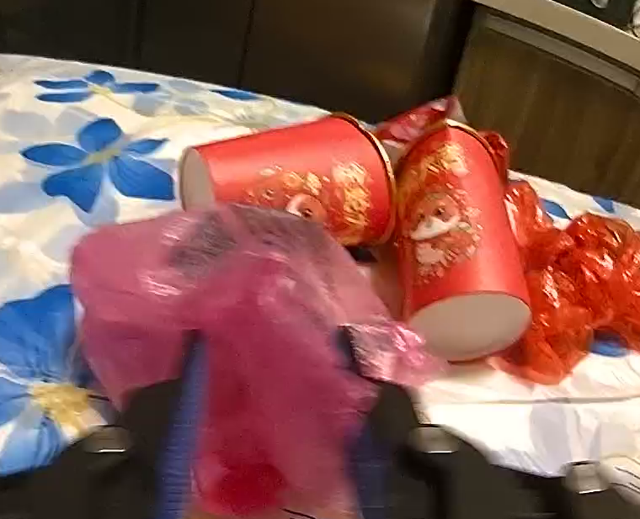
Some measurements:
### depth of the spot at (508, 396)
0.205m

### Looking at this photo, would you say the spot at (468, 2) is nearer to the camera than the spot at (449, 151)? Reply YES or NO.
NO

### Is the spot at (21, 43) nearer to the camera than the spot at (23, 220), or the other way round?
The spot at (23, 220)

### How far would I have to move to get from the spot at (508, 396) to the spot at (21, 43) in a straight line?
1.167m

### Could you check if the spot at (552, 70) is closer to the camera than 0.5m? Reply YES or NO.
NO

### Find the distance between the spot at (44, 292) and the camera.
0.182m

